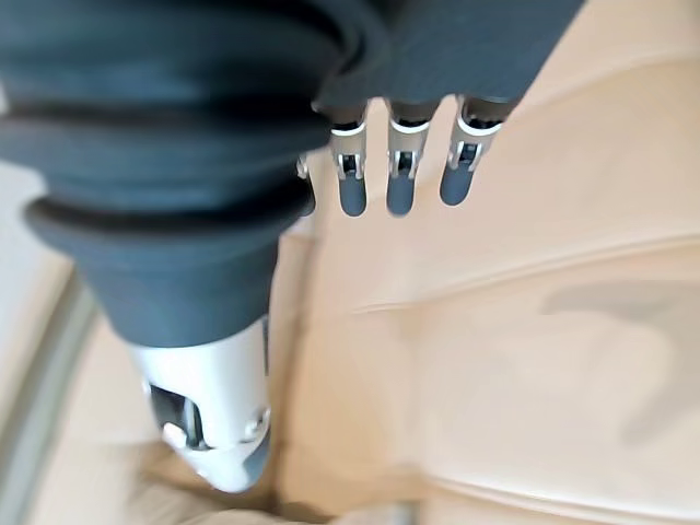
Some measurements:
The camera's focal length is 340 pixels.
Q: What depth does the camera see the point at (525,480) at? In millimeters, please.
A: The point at (525,480) sits about 385 mm away.
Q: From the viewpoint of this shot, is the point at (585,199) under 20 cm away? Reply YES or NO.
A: NO
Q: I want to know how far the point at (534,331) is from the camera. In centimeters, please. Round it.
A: I'd estimate 41 cm.
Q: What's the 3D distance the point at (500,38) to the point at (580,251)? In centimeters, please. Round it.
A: They're about 41 cm apart.
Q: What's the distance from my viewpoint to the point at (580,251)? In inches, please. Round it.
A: It's roughly 15 in from the lens.
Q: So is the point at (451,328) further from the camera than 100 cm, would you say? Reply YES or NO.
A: NO
